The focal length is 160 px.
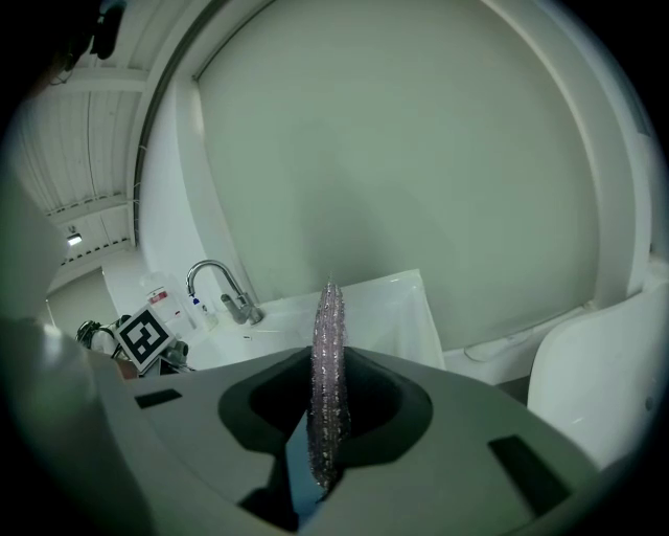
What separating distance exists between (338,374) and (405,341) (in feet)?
0.602

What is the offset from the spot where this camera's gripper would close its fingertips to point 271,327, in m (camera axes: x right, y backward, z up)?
(-0.173, -0.342, -0.124)

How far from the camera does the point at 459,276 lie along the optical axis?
393 millimetres

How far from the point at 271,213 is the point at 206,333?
0.648m

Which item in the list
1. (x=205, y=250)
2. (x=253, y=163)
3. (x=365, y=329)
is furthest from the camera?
(x=205, y=250)

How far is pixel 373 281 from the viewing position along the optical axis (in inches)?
14.64

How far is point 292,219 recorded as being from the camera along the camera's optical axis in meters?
0.550

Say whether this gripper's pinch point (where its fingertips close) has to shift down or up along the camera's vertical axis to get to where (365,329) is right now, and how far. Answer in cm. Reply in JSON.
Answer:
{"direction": "down", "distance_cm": 7.1}

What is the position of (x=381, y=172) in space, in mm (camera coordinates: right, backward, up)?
(143, -389, 272)

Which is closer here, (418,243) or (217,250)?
(418,243)

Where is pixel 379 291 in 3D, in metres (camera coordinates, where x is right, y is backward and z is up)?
(0.116, -0.353, -0.052)

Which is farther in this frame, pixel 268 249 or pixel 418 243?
pixel 268 249

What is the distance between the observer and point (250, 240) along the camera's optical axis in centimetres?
67.2

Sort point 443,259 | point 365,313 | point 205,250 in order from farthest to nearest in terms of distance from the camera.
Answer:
point 205,250 > point 443,259 > point 365,313

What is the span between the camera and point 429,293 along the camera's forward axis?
448 millimetres

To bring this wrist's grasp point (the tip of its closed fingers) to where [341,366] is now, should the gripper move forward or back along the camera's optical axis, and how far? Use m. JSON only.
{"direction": "back", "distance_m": 0.021}

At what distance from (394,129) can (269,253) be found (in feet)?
2.070

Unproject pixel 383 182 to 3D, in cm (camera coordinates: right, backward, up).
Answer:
(14.9, -39.7, 24.3)

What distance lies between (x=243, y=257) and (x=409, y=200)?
0.750 m

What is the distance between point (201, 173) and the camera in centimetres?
61.7

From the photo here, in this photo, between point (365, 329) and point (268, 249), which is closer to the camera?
point (365, 329)

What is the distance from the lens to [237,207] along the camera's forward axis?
0.642 metres

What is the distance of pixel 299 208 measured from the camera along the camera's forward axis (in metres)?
0.525

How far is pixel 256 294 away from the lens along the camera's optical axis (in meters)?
0.776

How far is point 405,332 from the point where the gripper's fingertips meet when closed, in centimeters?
19.3

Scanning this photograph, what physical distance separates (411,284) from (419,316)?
0.093 meters

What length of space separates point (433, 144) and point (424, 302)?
15.99 inches
